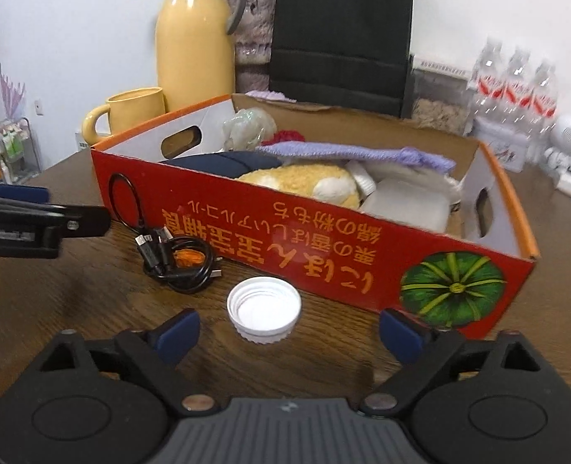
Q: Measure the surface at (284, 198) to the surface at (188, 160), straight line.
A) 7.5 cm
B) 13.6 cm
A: B
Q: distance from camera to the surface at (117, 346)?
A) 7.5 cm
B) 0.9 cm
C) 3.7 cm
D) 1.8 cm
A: A
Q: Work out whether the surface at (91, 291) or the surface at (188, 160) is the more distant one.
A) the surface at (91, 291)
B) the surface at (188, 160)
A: B
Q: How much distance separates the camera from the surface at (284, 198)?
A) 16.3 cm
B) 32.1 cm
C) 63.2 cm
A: A
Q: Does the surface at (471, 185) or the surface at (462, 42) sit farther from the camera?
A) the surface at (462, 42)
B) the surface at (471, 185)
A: A
